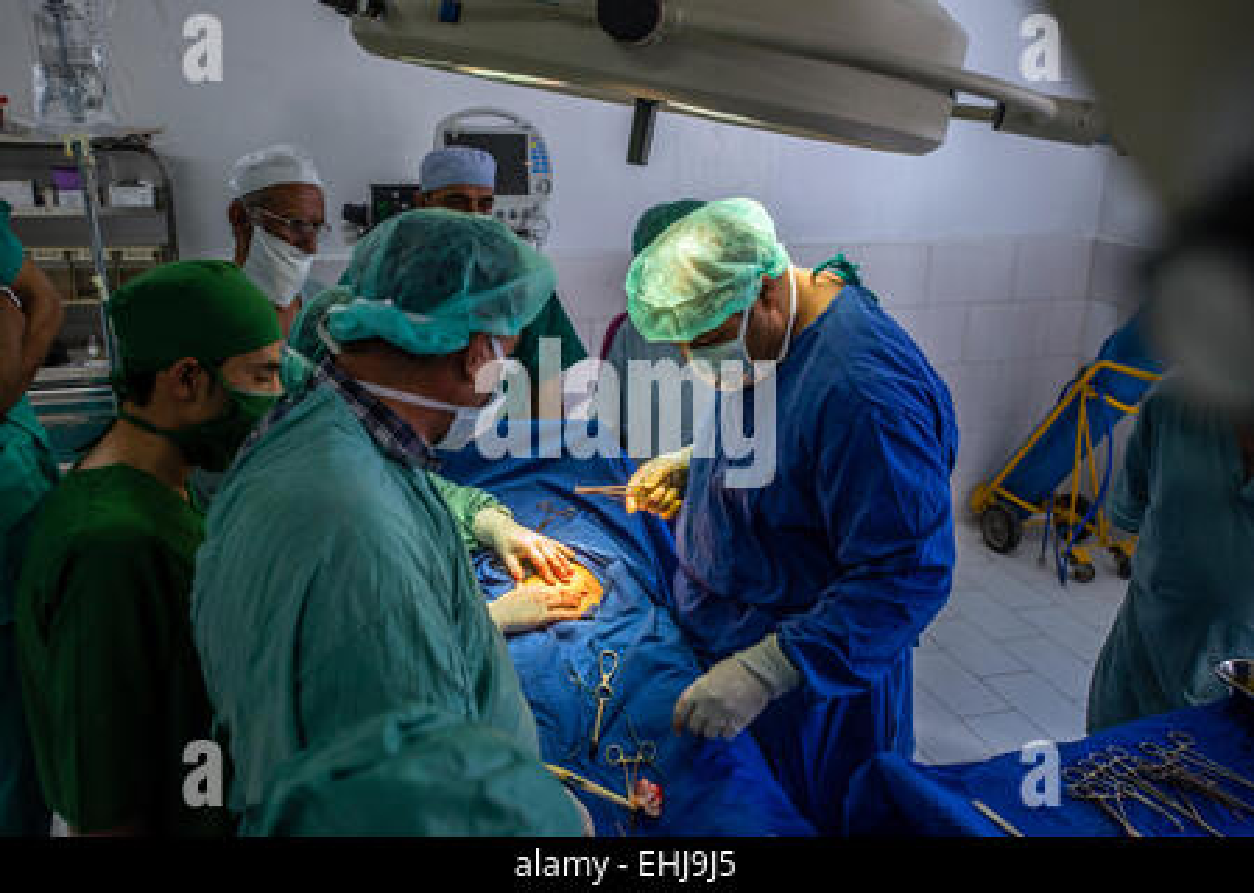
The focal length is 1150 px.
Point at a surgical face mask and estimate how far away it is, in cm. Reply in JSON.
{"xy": [216, 431], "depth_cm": 164.3}
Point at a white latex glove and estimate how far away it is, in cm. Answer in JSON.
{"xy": [735, 690], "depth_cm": 167.4}
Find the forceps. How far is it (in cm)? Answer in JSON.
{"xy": [604, 693], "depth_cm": 182.9}
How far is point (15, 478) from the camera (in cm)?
176.2
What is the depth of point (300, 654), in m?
1.158
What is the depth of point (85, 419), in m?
2.505
